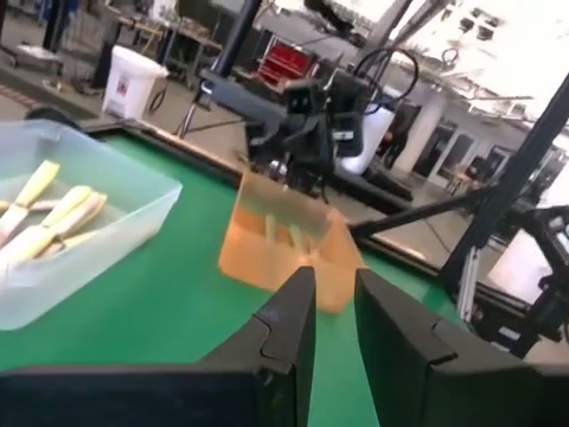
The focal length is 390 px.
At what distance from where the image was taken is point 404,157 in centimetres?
456.3

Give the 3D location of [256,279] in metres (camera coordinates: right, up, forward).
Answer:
(-0.033, -0.079, 0.465)

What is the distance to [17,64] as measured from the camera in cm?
382.5

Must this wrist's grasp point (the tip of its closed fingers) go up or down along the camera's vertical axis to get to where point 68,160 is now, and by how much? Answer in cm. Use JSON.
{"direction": "up", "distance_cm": 8.6}

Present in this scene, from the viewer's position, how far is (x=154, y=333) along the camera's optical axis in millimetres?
333

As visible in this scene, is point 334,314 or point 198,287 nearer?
point 198,287

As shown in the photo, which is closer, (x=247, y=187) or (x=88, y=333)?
(x=88, y=333)

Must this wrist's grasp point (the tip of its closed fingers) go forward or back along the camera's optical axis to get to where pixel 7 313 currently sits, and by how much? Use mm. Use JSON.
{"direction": "forward", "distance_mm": 165}

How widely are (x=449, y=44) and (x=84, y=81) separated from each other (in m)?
4.166

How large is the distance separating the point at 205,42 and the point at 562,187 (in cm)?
403.1

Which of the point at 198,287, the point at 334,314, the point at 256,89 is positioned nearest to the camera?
the point at 198,287

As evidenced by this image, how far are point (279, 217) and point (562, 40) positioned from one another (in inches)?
195.42

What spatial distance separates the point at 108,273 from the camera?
1.241 ft

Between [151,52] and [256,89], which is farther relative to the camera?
[151,52]

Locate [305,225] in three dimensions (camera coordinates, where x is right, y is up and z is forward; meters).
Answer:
(0.038, -0.023, 0.699)

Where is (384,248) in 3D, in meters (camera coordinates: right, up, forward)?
(0.216, -0.076, 0.820)

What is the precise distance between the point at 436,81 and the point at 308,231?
459.7cm

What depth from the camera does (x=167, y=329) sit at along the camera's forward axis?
0.344 metres

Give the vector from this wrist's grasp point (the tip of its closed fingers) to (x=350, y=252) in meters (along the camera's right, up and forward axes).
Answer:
(0.082, -0.036, 0.450)

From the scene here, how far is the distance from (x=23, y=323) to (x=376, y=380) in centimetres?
29.4

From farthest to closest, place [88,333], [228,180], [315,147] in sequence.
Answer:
[228,180] → [315,147] → [88,333]

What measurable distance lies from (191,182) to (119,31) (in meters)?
4.518

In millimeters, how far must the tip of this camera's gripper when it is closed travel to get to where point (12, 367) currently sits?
255

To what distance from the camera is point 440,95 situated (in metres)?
4.355

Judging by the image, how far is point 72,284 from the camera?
0.327 metres

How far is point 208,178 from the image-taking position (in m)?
0.749

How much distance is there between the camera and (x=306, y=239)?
679 millimetres
